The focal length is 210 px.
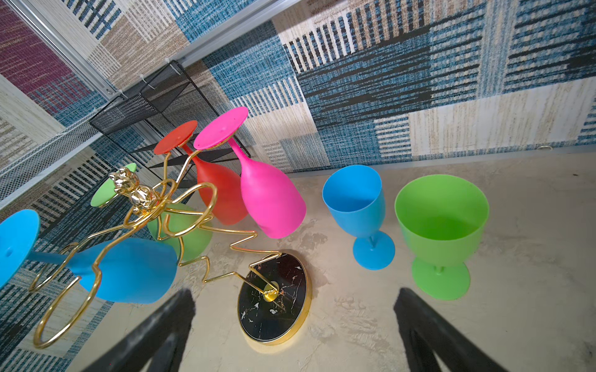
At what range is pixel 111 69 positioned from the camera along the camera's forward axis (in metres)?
0.632

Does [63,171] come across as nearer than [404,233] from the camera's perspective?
No

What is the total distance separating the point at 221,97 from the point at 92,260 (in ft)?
1.502

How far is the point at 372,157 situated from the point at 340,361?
0.415m

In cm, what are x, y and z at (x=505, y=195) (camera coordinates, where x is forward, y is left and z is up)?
(35.7, -36.0, -1.8)

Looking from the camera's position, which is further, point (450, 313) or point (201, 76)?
point (201, 76)

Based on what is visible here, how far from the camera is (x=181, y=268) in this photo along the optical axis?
59.8cm

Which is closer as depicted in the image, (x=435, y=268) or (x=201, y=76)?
(x=435, y=268)

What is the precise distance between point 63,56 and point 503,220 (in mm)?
1133

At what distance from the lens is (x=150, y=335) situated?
68 millimetres

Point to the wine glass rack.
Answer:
(274, 306)

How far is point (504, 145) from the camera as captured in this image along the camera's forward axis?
419 mm

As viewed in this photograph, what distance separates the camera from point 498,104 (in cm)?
37.7

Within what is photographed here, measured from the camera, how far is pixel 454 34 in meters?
0.333

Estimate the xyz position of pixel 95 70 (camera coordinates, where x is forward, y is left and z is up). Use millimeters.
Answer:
(654, 621, 332)

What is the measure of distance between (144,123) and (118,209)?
29.6cm

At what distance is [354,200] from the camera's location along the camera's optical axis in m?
0.350

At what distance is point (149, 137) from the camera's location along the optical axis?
0.802 metres
